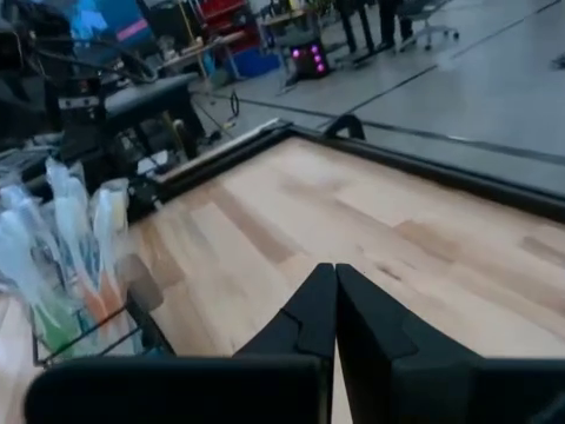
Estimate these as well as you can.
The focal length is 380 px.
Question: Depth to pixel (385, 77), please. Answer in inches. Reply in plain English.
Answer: The distance between the lens and pixel (385, 77) is 163.5 in.

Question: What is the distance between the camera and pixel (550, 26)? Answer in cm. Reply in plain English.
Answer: From where the picture was taken, pixel (550, 26) is about 358.5 cm away.

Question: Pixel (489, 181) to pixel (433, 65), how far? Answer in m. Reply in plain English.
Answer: The straight-line distance between pixel (489, 181) and pixel (433, 65) is 4.035 m.

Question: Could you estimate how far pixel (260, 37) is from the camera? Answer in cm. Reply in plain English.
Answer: In this image, the depth of pixel (260, 37) is roughly 536.6 cm.

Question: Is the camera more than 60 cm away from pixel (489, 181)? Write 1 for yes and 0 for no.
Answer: 0

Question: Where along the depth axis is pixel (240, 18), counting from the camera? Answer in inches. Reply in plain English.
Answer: In camera coordinates, pixel (240, 18) has a depth of 204.6 in.

